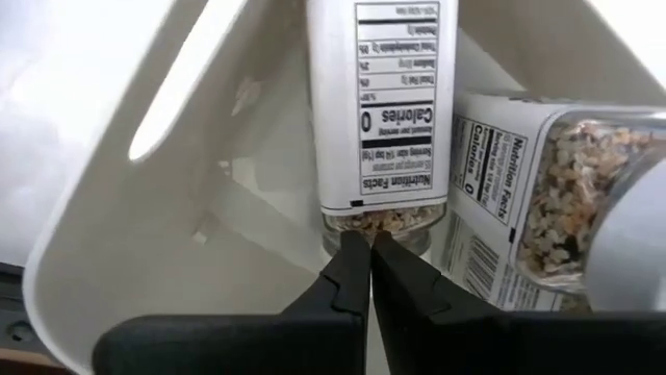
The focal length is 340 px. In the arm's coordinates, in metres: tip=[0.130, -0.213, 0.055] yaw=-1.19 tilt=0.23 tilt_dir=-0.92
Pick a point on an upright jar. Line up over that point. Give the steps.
Upright jar: pixel (384, 104)
Spot straight below the gripper: (334, 203)
Error right in the picture ≈ 0.000 m
Error up in the picture ≈ 0.046 m
Picture right, in the arm's axes = (cos(yaw), sin(yaw)) = (cos(-1.19), sin(-1.19)) = (0.372, -0.928)
Picture up, in the arm's axes = (-sin(yaw), cos(yaw)) = (0.928, 0.372)
Move = error right * picture right + error up * picture up = 0.000 * (0.372, -0.928) + 0.046 * (0.928, 0.372) = (0.043, 0.017) m
Target = tip + move = (0.130, -0.213) + (0.043, 0.017) = (0.173, -0.196) m
Length of the move = sqrt(0.043^2 + 0.017^2) = 0.046 m
Lined up before moving (within 0.02 m)? 0.046 >= 0.02, so no
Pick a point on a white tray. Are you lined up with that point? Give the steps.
White tray: pixel (156, 198)
Spot straight below the gripper: (334, 203)
Error right in the picture ≈ -0.079 m
Error up in the picture ≈ 0.004 m
Picture right, in the arm's axes = (cos(yaw), sin(yaw)) = (cos(-1.19), sin(-1.19)) = (0.372, -0.928)
Picture up, in the arm's axes = (-sin(yaw), cos(yaw)) = (0.928, 0.372)
Move = error right * picture right + error up * picture up = -0.079 * (0.372, -0.928) + 0.004 * (0.928, 0.372) = (-0.026, 0.075) m
Target = tip + move = (0.130, -0.213) + (-0.026, 0.075) = (0.104, -0.138) m
Length of the move = sqrt((-0.026)^2 + 0.075^2) = 0.079 m
Lined up (within 0.02 m)? 0.079 >= 0.02, so no
